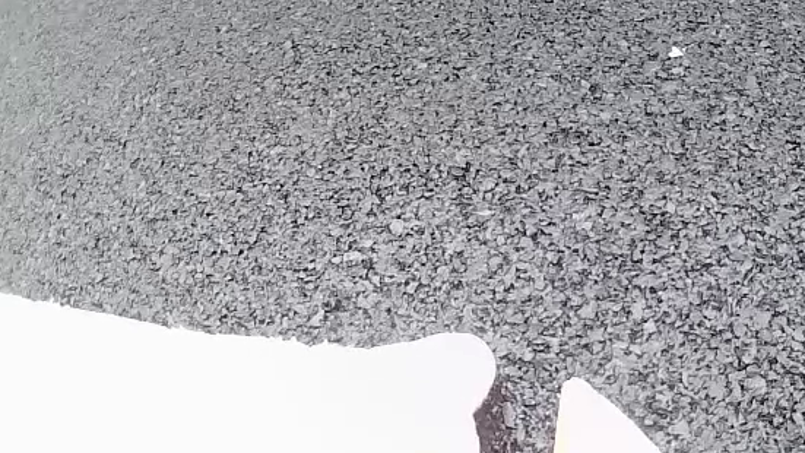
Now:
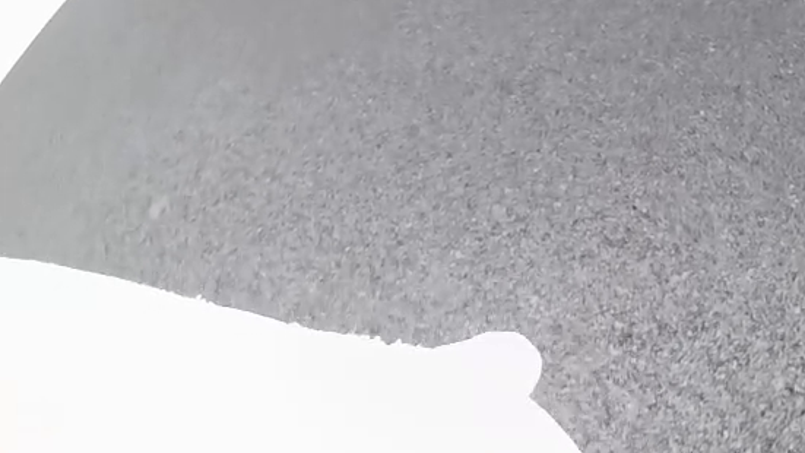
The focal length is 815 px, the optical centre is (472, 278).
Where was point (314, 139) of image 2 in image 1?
out of view
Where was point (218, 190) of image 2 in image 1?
out of view
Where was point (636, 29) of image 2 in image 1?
[278, 34]
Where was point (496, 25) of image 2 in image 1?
[75, 51]
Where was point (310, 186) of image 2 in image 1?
out of view
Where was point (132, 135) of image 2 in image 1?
out of view
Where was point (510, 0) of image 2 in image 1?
out of view
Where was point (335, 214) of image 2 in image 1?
out of view
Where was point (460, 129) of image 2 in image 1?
out of view
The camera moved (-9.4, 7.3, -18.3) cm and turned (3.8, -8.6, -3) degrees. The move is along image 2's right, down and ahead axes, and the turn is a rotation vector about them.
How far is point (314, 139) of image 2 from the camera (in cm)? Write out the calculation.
In image 1: out of view, so can't triangulate
Depth by eye ~ 39.9 cm
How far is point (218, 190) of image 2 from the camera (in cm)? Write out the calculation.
In image 1: out of view, so can't triangulate
Depth by eye ~ 40.5 cm
